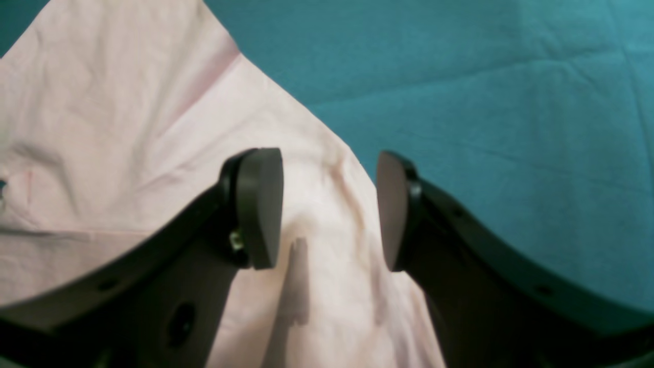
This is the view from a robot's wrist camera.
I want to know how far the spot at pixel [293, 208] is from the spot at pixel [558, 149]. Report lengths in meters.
My estimate is 0.174 m.

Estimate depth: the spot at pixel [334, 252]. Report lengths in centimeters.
The camera is 18.1 cm from the spot at pixel [334, 252].

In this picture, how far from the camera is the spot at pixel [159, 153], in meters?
Roughly 0.195 m from the viewpoint.

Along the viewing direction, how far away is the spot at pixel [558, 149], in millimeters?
Approximately 177 mm.

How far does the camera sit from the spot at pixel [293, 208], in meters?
About 0.185 m from the camera.

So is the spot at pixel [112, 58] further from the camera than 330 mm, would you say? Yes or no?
No

